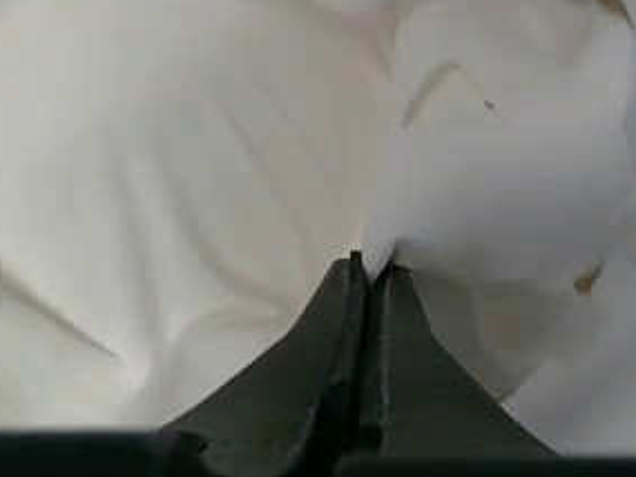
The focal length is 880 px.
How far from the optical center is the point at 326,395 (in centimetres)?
9.0

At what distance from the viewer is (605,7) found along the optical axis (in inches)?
10.14

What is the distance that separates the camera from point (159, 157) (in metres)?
0.241

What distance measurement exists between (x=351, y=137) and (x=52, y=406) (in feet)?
0.345

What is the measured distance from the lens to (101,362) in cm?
23.2

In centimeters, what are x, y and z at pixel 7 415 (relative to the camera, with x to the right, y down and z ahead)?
(-7.8, 4.4, 23.3)

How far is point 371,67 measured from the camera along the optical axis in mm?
248

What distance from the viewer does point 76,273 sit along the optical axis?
235 mm

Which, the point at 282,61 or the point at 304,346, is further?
the point at 282,61

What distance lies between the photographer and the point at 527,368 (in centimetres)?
25.9

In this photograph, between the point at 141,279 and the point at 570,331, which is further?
the point at 570,331

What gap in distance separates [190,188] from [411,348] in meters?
0.147

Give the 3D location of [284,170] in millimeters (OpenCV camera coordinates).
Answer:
(-9, -19, 244)

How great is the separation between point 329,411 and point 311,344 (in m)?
0.021

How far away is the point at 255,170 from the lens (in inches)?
9.59

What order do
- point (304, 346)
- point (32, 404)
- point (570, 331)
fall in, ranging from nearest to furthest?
point (304, 346) → point (32, 404) → point (570, 331)

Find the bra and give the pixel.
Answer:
(514, 172)
